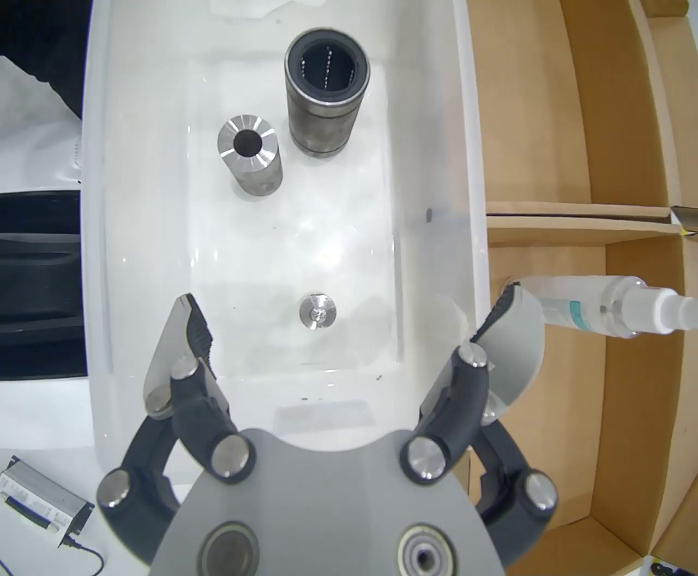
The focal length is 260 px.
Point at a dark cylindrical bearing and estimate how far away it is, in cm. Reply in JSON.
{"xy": [327, 93], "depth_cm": 15.0}
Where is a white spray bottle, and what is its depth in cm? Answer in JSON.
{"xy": [600, 311], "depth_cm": 15.2}
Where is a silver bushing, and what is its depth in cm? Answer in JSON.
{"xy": [251, 155], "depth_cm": 17.4}
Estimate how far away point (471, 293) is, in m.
0.136
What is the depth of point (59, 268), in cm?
44.4
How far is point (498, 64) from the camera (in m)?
0.236
